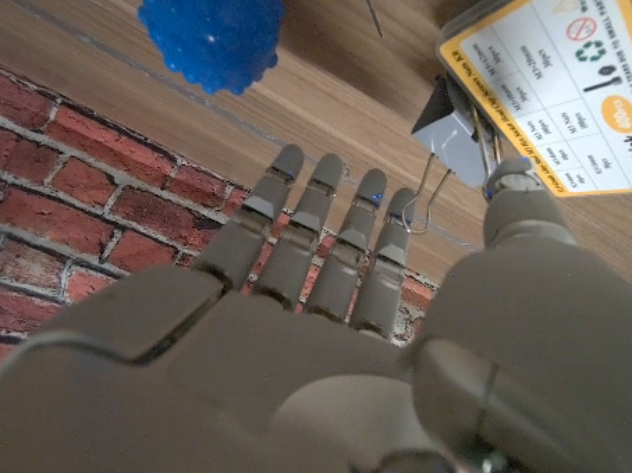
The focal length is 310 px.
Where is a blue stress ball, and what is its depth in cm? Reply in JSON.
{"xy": [213, 34], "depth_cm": 12.7}
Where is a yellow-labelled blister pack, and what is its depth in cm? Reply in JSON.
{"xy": [582, 78], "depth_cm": 12.1}
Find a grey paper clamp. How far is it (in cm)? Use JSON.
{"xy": [450, 130], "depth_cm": 14.6}
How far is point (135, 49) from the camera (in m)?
0.259
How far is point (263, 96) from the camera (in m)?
0.249
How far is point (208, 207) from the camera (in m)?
0.543
